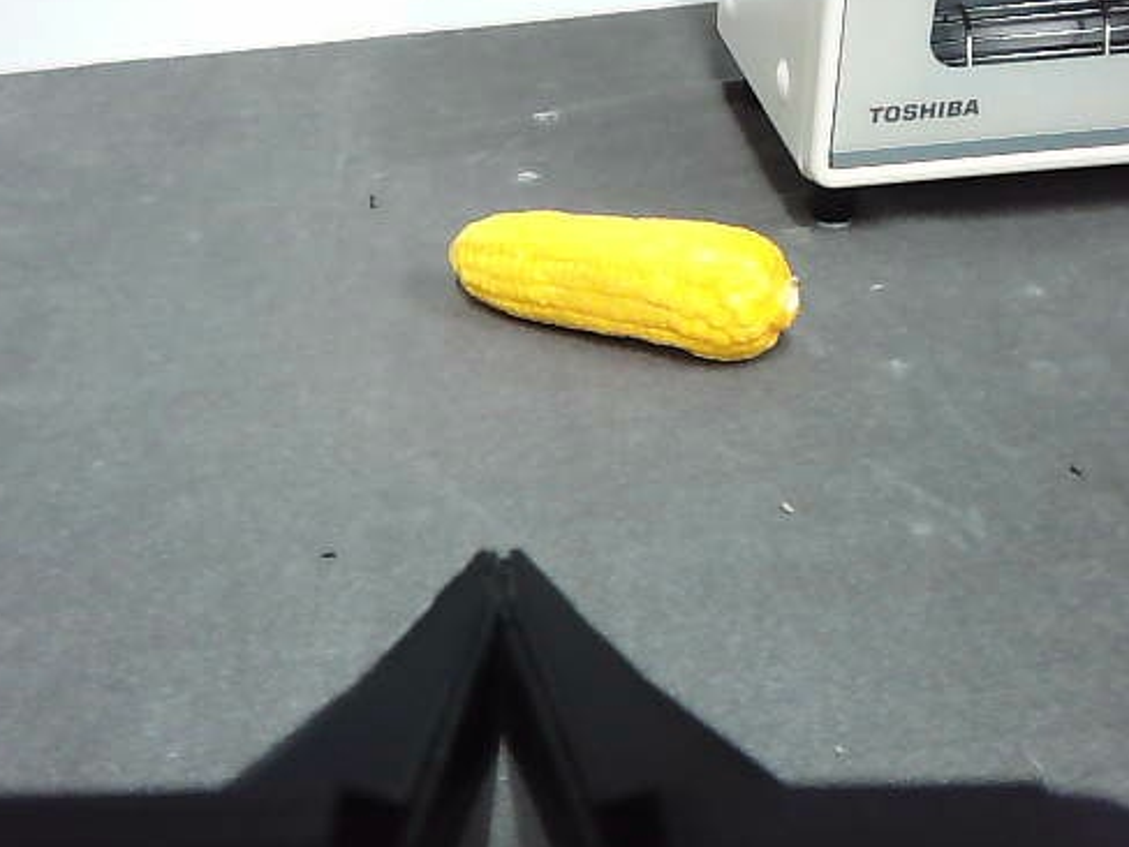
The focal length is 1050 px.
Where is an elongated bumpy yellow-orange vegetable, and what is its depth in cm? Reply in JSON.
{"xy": [709, 290], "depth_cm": 34.3}
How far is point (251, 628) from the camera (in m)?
0.281
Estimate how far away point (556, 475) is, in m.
0.322
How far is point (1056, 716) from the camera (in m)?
0.239
